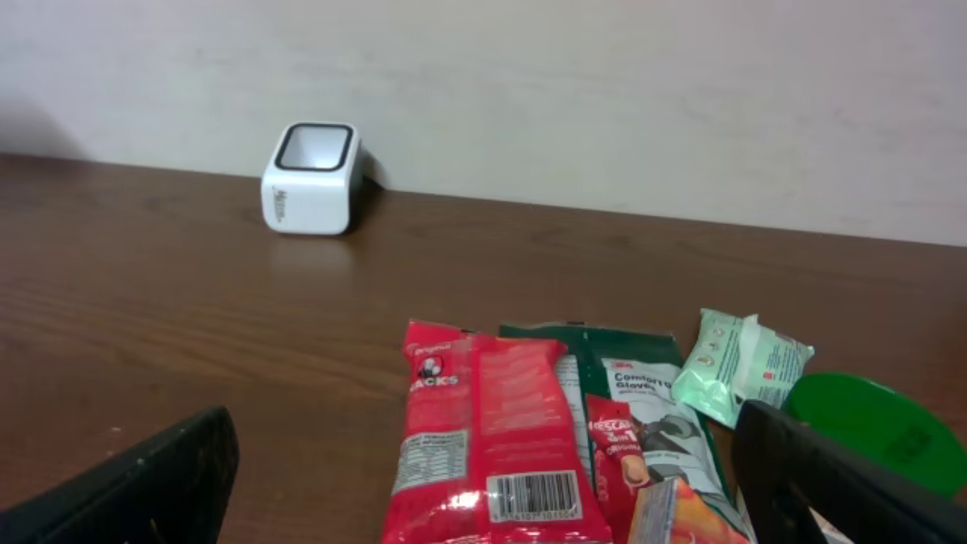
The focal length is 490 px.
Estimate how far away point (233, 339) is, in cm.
37.2
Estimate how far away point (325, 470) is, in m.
0.278
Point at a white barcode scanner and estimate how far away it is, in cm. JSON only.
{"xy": [313, 171], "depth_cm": 49.5}
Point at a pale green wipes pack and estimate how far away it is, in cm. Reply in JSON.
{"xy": [747, 361], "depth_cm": 33.7}
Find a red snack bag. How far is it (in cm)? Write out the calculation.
Location: (620, 460)
Edges: (596, 470), (646, 464)
Size in pixels = sqrt((646 - 596)^2 + (470 - 464)^2) = 50 px
Physical size ≈ 2.7 cm
Depth = focal length * physical size / size in pixels = 490 * 2.7 / 50 = 26.5 cm
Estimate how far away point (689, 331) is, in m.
0.409
